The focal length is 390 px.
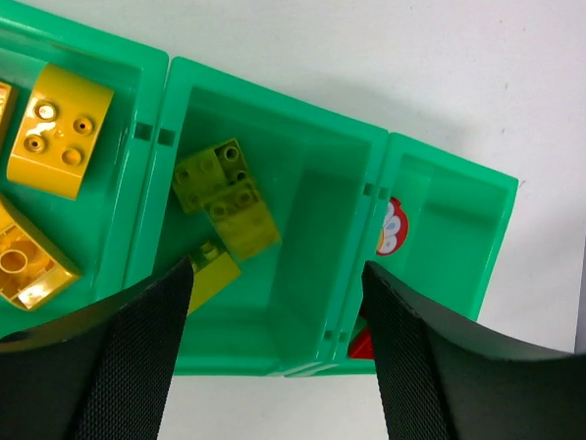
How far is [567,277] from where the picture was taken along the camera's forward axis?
43.6cm

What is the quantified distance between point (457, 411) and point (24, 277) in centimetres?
21.9

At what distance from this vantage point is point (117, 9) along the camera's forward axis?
21.0cm

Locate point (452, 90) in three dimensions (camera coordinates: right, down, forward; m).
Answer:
(0.131, -0.106, 0.313)

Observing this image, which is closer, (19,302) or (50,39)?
(50,39)

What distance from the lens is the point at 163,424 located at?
27.8cm

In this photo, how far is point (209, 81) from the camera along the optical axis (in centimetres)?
16.1

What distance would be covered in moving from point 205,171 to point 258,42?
0.09 meters

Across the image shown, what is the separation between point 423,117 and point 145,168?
9.03 inches

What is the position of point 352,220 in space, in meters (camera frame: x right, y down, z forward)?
(0.032, 0.000, 0.208)

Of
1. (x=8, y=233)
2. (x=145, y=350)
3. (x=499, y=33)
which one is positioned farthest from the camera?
(x=499, y=33)

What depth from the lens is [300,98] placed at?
0.862ft

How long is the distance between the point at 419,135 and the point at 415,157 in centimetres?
10.7

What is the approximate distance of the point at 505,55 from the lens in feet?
1.07

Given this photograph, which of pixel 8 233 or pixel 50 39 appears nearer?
pixel 50 39

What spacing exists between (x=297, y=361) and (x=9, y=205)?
0.18 meters

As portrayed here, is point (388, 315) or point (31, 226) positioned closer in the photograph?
point (388, 315)

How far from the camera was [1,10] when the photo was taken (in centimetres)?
13.1

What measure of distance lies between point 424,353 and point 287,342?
179mm

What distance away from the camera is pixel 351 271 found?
0.22 meters

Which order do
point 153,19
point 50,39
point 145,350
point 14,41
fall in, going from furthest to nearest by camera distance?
point 153,19 > point 14,41 > point 50,39 > point 145,350

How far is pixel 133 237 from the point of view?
0.542ft

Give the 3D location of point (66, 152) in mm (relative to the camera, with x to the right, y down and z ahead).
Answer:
(-108, -32, 180)
